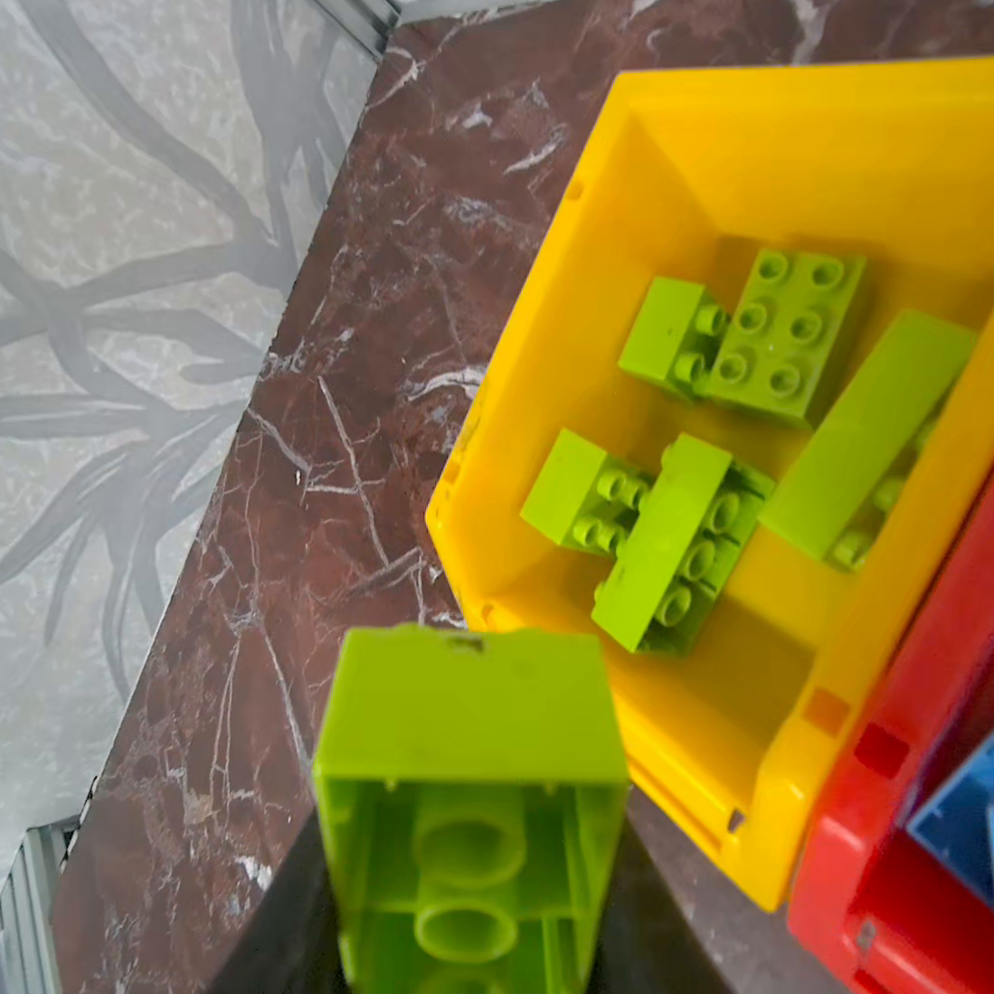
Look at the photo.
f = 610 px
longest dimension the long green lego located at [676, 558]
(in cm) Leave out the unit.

6

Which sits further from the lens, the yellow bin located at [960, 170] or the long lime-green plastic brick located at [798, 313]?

long lime-green plastic brick

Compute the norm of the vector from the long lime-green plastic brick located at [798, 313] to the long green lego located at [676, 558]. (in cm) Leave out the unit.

8

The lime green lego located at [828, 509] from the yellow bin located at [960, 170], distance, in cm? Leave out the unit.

8

